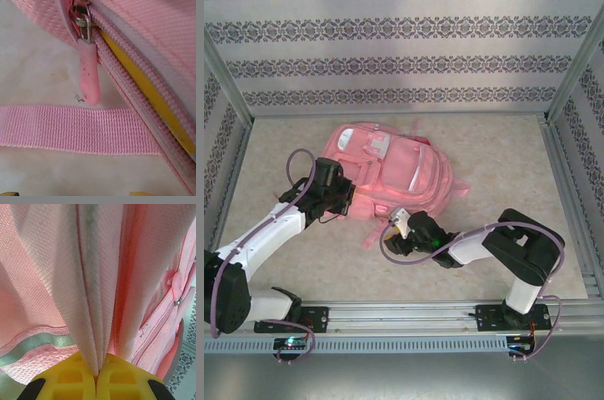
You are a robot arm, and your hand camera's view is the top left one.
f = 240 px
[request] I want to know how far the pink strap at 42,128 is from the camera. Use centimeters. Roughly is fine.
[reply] 13
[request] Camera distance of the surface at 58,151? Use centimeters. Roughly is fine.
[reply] 12
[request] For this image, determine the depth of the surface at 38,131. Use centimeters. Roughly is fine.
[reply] 13
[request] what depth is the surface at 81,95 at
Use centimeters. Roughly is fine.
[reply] 14
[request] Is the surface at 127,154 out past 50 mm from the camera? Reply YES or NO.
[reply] YES
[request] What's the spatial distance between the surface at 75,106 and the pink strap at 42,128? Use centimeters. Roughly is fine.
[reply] 2
